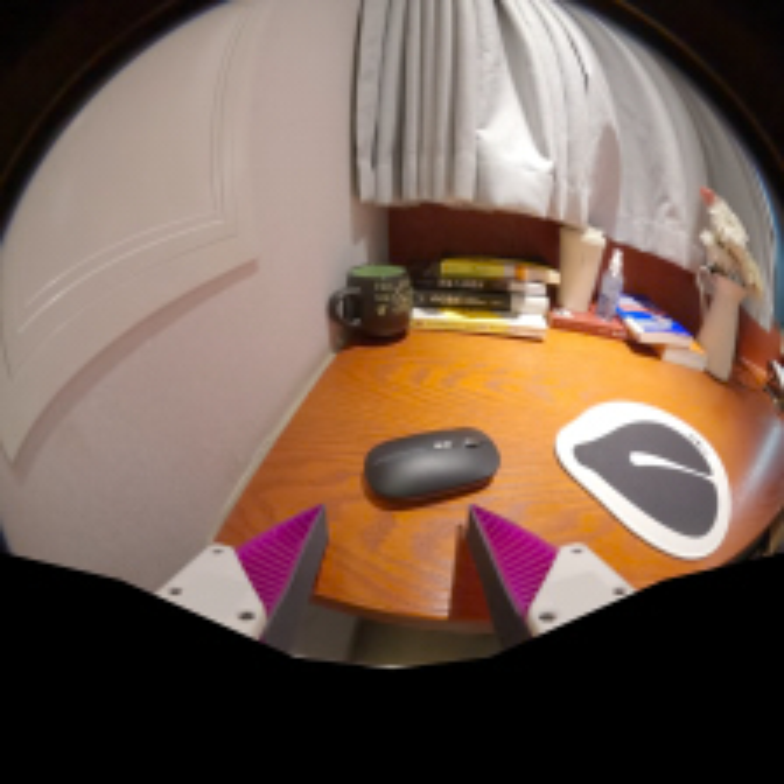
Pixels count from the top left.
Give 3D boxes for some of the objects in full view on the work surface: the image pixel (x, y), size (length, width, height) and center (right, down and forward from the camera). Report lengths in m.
black computer mouse: [432, 463], [0.100, 0.044, 0.031], [0.031, 0.059, 0.226] m

